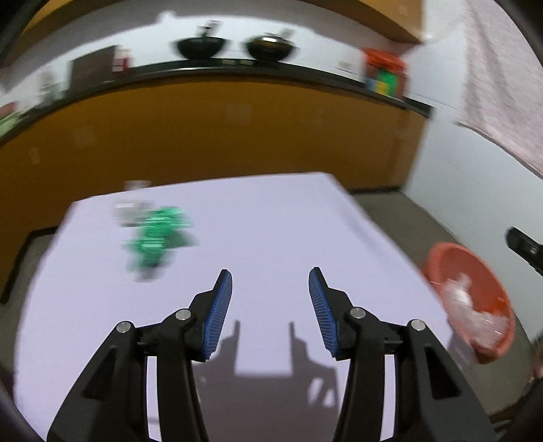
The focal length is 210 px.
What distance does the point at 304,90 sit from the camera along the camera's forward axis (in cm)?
88.3

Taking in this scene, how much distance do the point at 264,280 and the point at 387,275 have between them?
168 millimetres

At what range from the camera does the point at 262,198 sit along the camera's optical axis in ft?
1.224

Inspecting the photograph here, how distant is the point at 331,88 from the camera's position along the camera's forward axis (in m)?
0.907

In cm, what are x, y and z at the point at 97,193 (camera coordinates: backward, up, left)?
(-81.1, 14.6, 91.3)

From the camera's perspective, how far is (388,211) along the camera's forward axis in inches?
53.36

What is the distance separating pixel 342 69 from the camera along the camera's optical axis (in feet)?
4.379

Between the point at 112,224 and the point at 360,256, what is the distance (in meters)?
0.393

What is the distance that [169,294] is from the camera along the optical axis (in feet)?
0.661

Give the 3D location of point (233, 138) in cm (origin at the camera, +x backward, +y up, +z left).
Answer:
(-93.6, 39.2, 17.8)

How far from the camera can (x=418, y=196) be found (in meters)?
1.497

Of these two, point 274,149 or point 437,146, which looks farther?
point 437,146

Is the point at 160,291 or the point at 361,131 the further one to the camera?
the point at 361,131

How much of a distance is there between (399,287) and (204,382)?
0.843 ft

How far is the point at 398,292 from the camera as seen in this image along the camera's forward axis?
22.6cm

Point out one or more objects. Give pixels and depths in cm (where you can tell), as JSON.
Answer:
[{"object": "small clear plastic scrap", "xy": [131, 206]}, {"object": "patterned cloth", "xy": [502, 85]}, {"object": "crumpled green wrapper", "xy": [156, 235], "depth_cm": 23.0}, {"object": "white table", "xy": [272, 221], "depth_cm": 32.3}]

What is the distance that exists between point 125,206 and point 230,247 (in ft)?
0.591

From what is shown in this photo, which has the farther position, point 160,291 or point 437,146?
point 437,146
